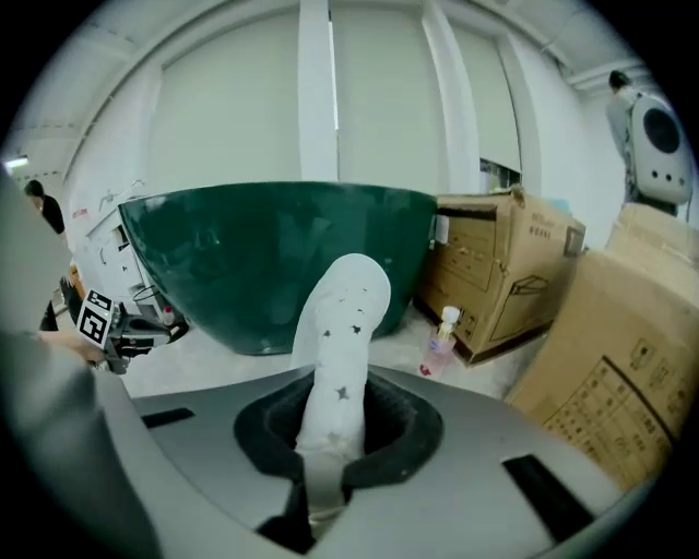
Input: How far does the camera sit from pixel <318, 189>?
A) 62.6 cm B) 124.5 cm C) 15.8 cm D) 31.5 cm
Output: D)
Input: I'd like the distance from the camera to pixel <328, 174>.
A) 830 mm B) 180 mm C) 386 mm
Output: A)
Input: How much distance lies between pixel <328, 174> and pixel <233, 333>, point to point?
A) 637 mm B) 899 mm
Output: B)
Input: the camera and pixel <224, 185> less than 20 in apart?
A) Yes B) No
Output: A)
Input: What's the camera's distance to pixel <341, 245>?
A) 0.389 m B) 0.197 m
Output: A)
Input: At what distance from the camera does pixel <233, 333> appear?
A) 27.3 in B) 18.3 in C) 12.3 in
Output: B)
